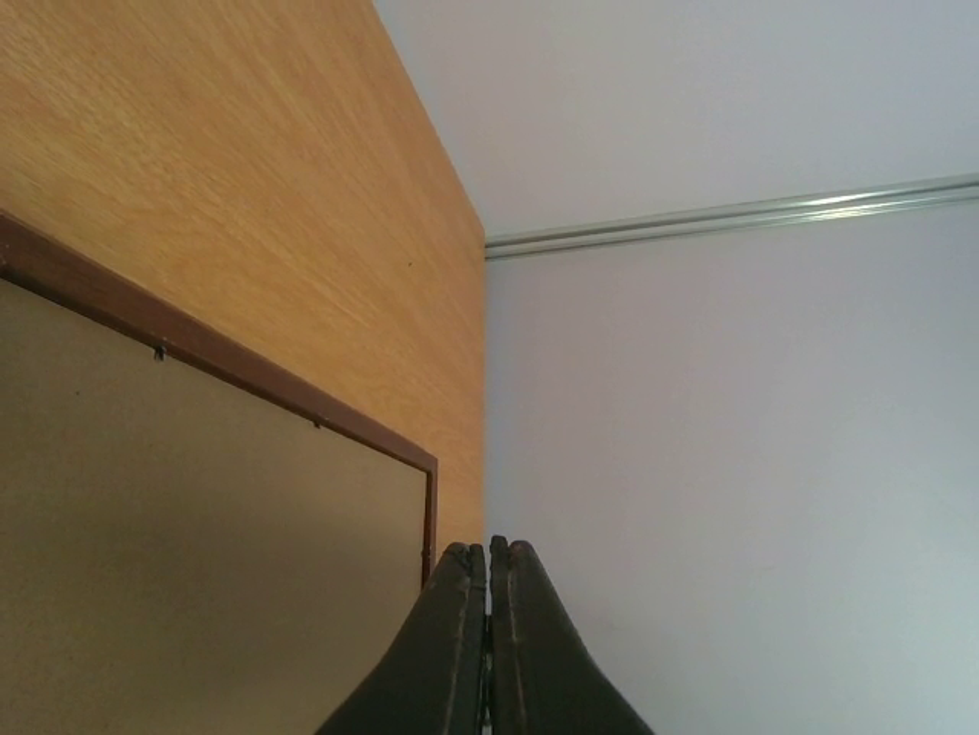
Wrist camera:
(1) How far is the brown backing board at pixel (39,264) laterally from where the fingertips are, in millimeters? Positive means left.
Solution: +152
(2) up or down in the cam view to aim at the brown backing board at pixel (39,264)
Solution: up
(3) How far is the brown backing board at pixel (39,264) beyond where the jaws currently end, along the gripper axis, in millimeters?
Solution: 120
